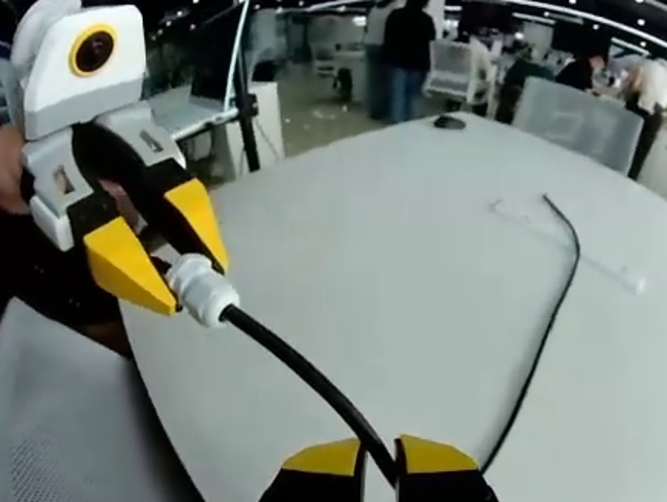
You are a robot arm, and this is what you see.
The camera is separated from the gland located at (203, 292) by 11 centimetres.
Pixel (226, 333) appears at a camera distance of 35 centimetres.
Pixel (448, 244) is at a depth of 45 centimetres.
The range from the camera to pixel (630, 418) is 20 centimetres.
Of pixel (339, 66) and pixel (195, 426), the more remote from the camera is pixel (339, 66).
